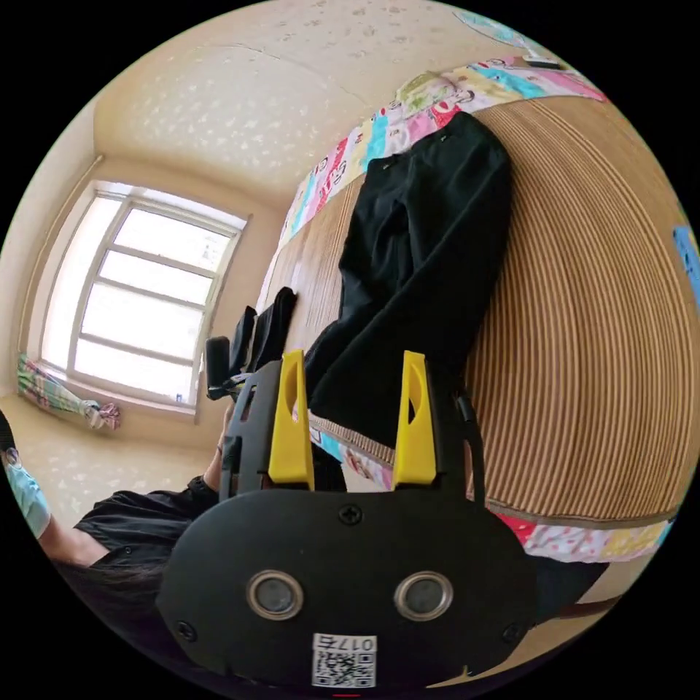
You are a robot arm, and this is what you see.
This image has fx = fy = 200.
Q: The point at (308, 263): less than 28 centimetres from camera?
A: no
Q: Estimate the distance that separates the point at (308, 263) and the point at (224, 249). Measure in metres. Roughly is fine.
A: 1.55 metres
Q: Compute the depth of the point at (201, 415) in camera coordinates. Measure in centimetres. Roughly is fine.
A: 140 centimetres or so.
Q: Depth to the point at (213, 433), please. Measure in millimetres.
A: It's about 1459 millimetres away.
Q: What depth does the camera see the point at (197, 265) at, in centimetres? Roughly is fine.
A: The camera is 144 centimetres from the point at (197, 265).
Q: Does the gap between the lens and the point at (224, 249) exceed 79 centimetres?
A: yes
